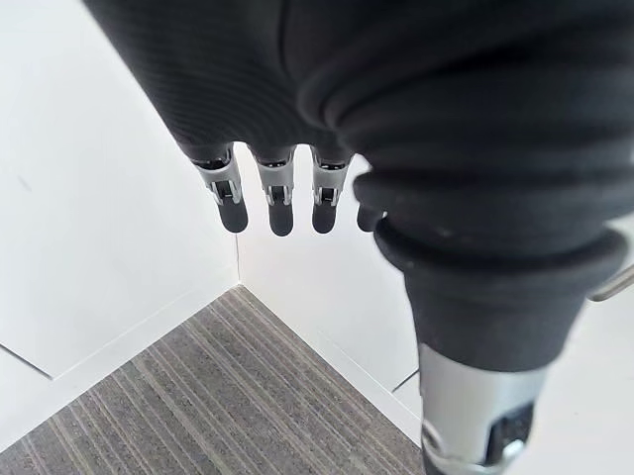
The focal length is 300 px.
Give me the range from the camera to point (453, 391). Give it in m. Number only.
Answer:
0.064
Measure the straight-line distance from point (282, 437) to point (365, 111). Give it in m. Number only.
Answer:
0.698
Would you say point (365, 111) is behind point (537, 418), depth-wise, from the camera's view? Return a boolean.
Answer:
false
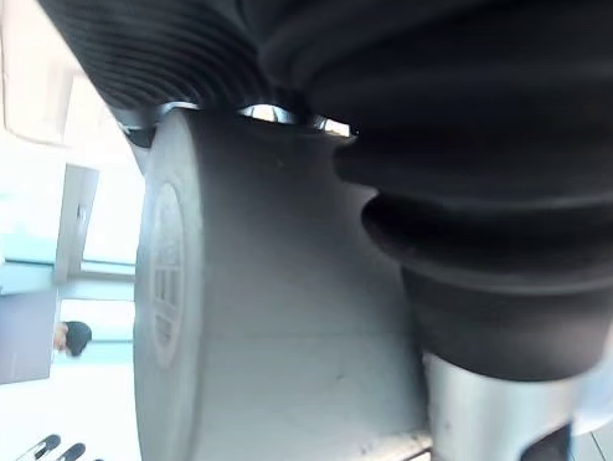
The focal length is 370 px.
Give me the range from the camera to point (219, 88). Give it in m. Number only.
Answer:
0.087
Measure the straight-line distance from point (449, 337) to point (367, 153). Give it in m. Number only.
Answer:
0.034
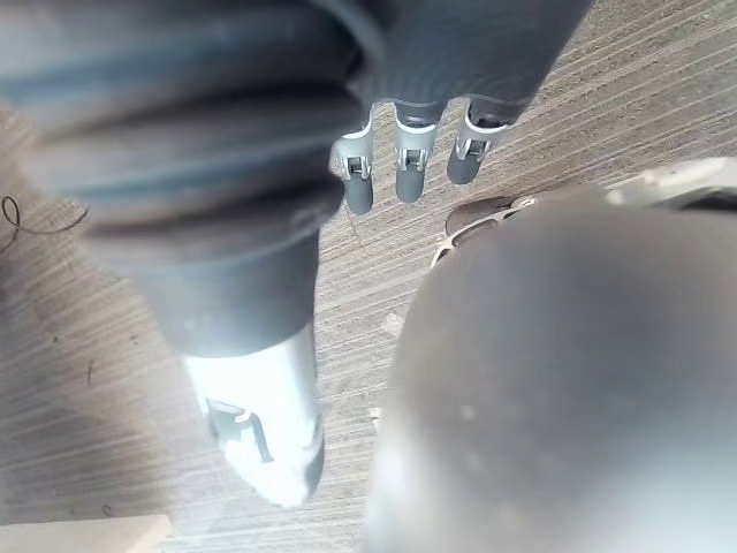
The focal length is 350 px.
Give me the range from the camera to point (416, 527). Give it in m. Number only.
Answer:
0.124
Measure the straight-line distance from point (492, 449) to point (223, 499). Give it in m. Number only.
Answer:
1.083
